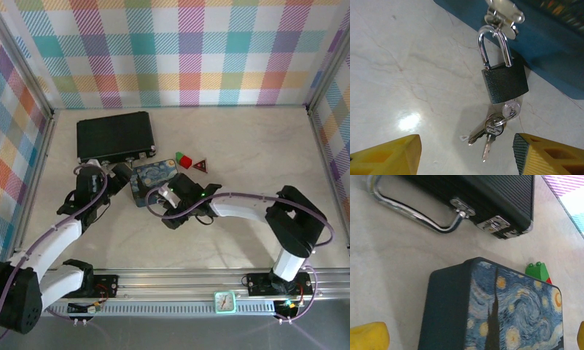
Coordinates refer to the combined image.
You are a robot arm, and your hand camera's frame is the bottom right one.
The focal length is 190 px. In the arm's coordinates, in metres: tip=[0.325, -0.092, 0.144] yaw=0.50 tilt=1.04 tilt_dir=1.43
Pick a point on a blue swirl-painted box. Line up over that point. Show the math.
Blue swirl-painted box: pixel (518, 323)
Where the gripper would land: (385, 327)
Error right in the picture ≈ 0.099 m
Error up in the picture ≈ 0.003 m
Picture right, in the arm's axes = (cos(yaw), sin(yaw)) = (cos(0.50), sin(0.50)) = (0.878, 0.479)
Picture up, in the arm's axes = (-sin(yaw), cos(yaw)) = (-0.479, 0.878)
Move = error right × picture right + error up × picture up = 0.099 × (0.878, 0.479) + 0.003 × (-0.479, 0.878) = (0.085, 0.050) m
Goal = tip + move = (0.325, -0.092) + (0.085, 0.050) = (0.410, -0.042) m
Distance to move = √(0.085² + 0.050²) = 0.099 m
Lined up to begin with (within 0.02 m)? 0.099 ≥ 0.02, so no
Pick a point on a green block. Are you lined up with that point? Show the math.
Green block: pixel (537, 270)
Where the gripper would land: (385, 327)
Error right in the picture ≈ 0.232 m
Error up in the picture ≈ 0.090 m
Picture right, in the arm's axes = (cos(yaw), sin(yaw)) = (cos(0.50), sin(0.50)) = (0.878, 0.479)
Picture up, in the arm's axes = (-sin(yaw), cos(yaw)) = (-0.479, 0.878)
Move = error right × picture right + error up × picture up = 0.232 × (0.878, 0.479) + 0.090 × (-0.479, 0.878) = (0.161, 0.190) m
Goal = tip + move = (0.325, -0.092) + (0.161, 0.190) = (0.486, 0.098) m
Distance to move = √(0.161² + 0.190²) = 0.249 m
Lined up (within 0.02 m)? 0.249 ≥ 0.02, so no
